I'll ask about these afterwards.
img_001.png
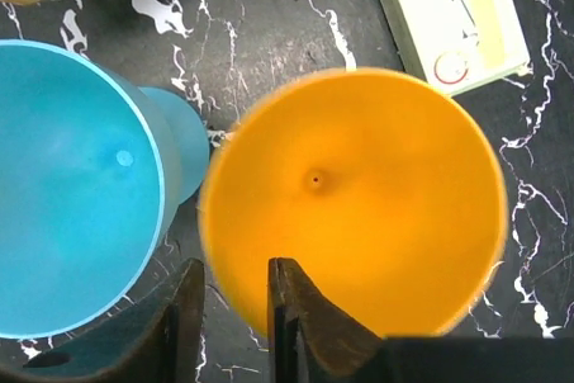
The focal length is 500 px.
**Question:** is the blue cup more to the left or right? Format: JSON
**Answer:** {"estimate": "left"}

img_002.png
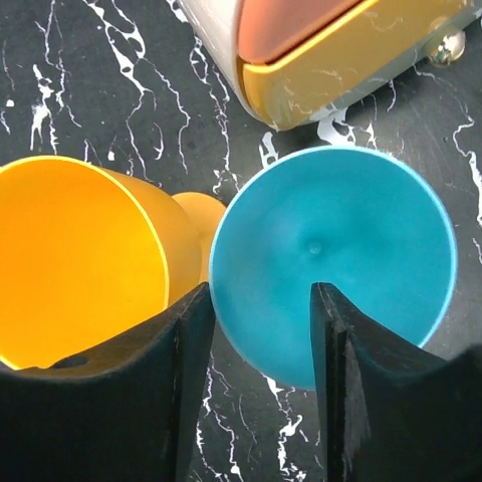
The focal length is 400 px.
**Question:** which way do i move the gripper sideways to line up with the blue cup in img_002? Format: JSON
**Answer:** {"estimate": "right"}

